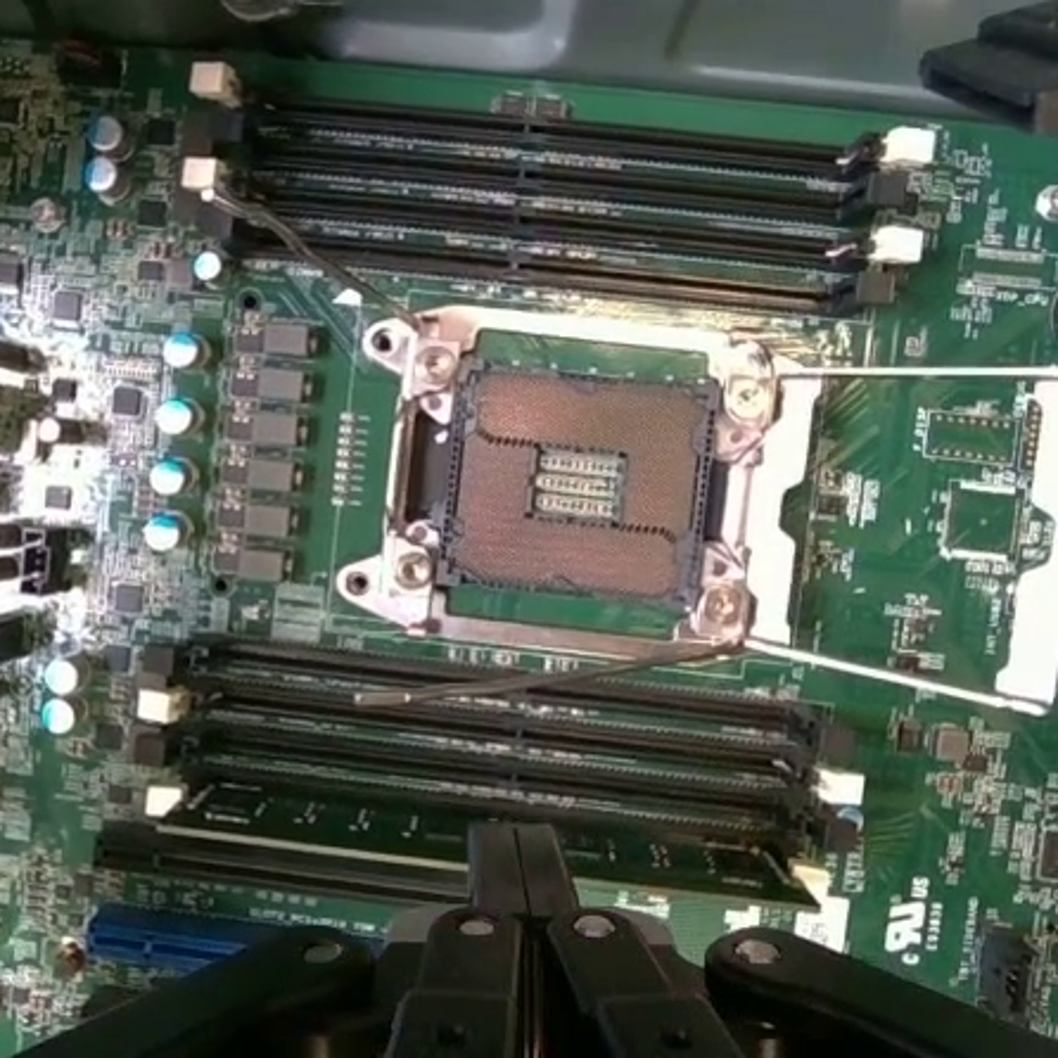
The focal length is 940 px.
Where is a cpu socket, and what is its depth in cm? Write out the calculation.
Pixel: (568, 475)
Opposite edges: (452, 470), (704, 495)
Size in pixels = √((704 − 452)² + (495 − 470)²) = 253 px
Actual size ≈ 5.8 cm
Depth = focal length × actual size ÷ size in pixels = 940 × 5.8 ÷ 253 = 21.5 cm
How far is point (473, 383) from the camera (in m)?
0.21
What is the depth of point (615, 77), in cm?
20.9
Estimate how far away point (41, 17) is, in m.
0.20
